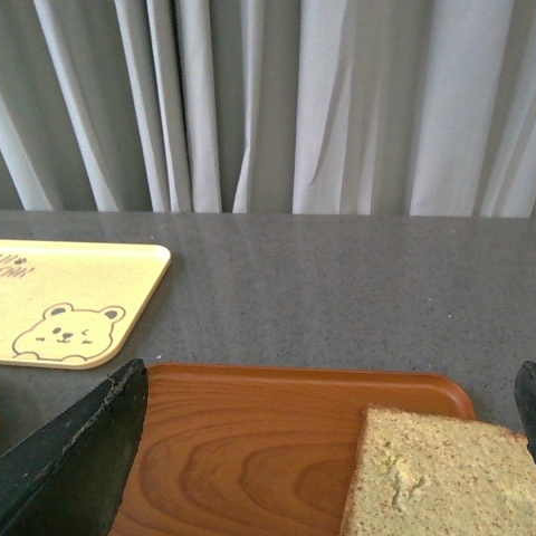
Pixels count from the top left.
1. Please estimate how far the brown wooden tray located at (239, 446) lies ahead of the gripper tips along its pointing axis. Use a full sentence.
Moving straight along its axis, the tool tip reaches the level of the brown wooden tray located at (239, 446) after 16.2 cm.
2. For alignment with the brown wooden tray located at (239, 446), how much vertical motion in the tool frame does the gripper need? Use a full sentence.
In the gripper frame, the vertical correction needed to align with the brown wooden tray located at (239, 446) is 22.8 cm down.
3. how far sideways is the brown wooden tray located at (239, 446) from the tool tip
Use a full sentence.
The left/right gap between the gripper fingers and the brown wooden tray located at (239, 446) measures 5.3 cm left.
